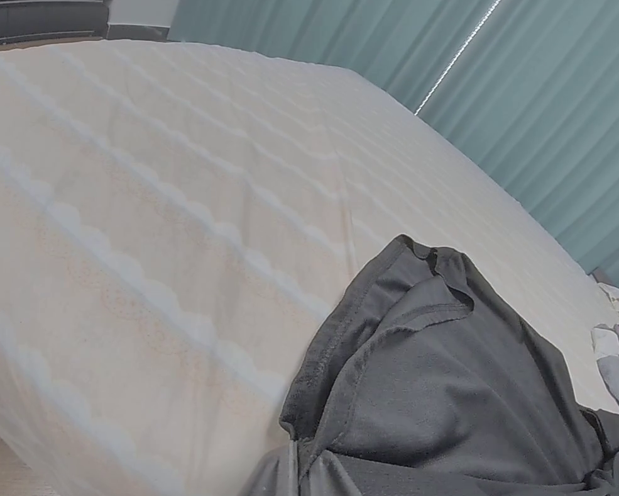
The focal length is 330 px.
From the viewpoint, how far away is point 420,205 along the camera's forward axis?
19.33 inches

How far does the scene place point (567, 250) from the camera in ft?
4.960

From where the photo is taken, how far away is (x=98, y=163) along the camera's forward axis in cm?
22.4

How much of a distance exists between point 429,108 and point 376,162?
4.072 ft

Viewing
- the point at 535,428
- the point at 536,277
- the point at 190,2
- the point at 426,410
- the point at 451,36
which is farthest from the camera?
the point at 190,2

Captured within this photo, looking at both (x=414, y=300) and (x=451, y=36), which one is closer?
(x=414, y=300)

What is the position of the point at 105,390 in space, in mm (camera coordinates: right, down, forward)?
(-100, 67, 133)

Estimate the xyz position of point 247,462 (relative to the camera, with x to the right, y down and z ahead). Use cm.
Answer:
(-3.1, 10.6, 13.9)

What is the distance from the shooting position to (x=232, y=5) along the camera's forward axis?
5.412 feet

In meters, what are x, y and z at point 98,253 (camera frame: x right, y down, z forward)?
(-0.126, 0.001, 0.175)

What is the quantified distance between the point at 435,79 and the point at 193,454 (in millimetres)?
1741

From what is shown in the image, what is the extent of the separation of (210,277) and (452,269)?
27.5 cm

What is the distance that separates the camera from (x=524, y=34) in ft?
3.915

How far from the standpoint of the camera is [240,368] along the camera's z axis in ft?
0.565

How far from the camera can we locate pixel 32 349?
129 millimetres

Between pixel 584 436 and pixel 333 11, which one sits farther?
pixel 333 11

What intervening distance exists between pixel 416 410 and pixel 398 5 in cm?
176.4

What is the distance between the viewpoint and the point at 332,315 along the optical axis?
0.224m

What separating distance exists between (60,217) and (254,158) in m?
0.201

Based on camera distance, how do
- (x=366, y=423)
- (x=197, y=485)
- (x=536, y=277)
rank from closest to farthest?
(x=197, y=485), (x=366, y=423), (x=536, y=277)

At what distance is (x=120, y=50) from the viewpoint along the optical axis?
0.385 meters

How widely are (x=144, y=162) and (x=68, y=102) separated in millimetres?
118

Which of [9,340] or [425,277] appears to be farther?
[425,277]
